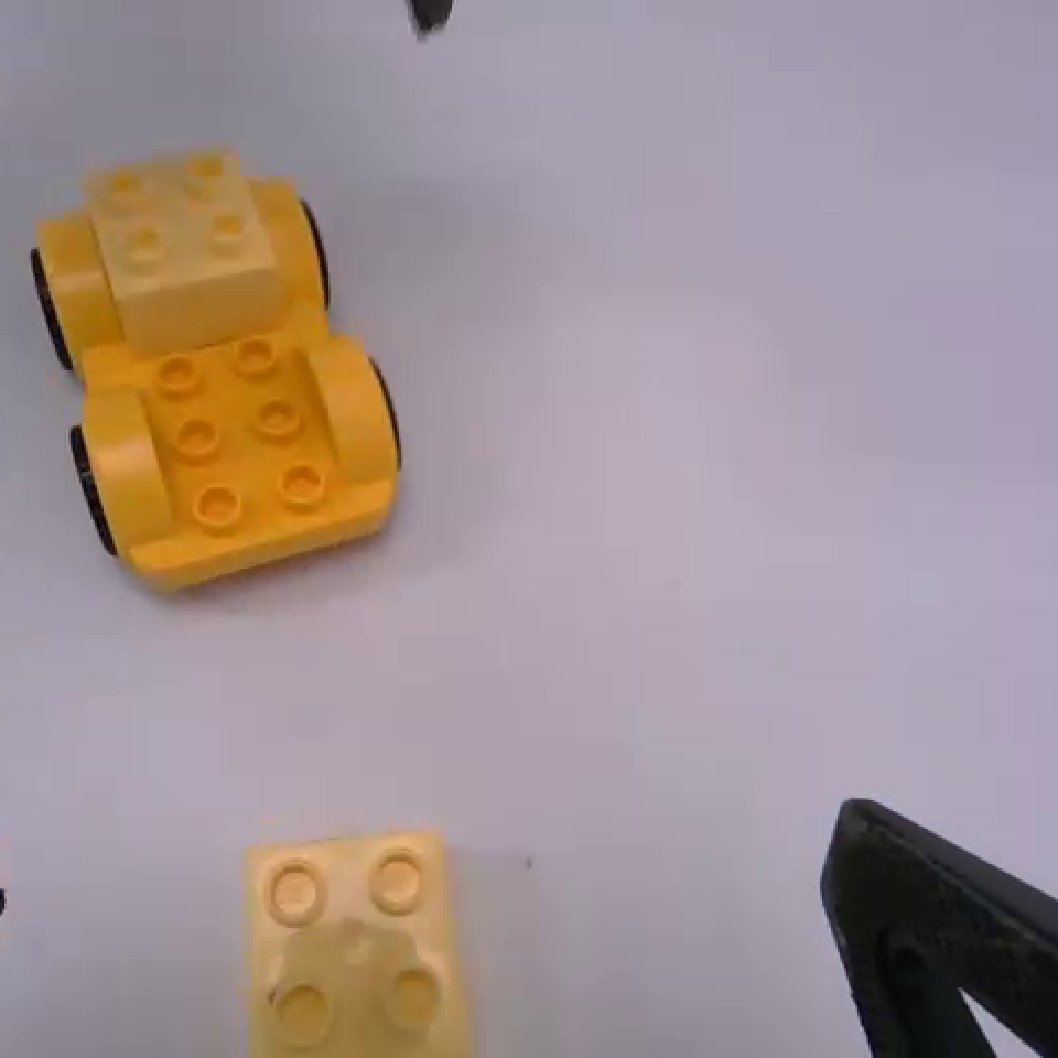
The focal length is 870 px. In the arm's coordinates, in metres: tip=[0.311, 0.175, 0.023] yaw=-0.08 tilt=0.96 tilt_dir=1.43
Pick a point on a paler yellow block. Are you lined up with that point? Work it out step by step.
Paler yellow block: pixel (351, 948)
Going straight down, the gripper lands at: (381, 903)
Error right in the picture ≈ -0.005 m
Error up in the picture ≈ -0.006 m
Picture right, in the arm's axes = (cos(yaw), sin(yaw)) = (cos(-0.08), sin(-0.08)) = (0.997, -0.080)
Picture up, in the arm's axes = (-sin(yaw), cos(yaw)) = (0.080, 0.997)
Move = error right · picture right + error up · picture up = -0.005 · (0.997, -0.080) + (-0.006) · (0.080, 0.997) = (-0.005, -0.006) m
Goal = tip + move = (0.311, 0.175) + (-0.005, -0.006) = (0.306, 0.169) m
Distance to move = √((-0.005)² + (-0.006)²) = 0.008 m
Lined up (within 0.02 m)? 0.008 < 0.02, so yes
